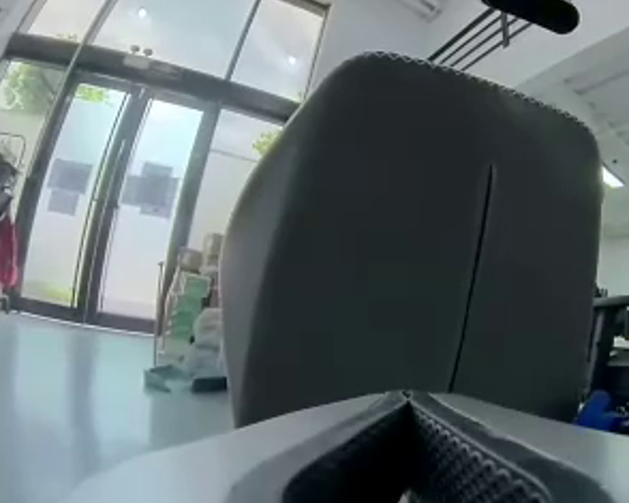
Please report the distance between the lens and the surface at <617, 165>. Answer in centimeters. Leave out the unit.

294

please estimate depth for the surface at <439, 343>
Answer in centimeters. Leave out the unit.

27

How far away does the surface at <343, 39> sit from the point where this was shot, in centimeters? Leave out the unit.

377

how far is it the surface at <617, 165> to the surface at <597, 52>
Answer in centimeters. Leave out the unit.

252

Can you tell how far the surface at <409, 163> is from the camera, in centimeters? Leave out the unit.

25

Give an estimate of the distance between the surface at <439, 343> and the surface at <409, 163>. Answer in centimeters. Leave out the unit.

16

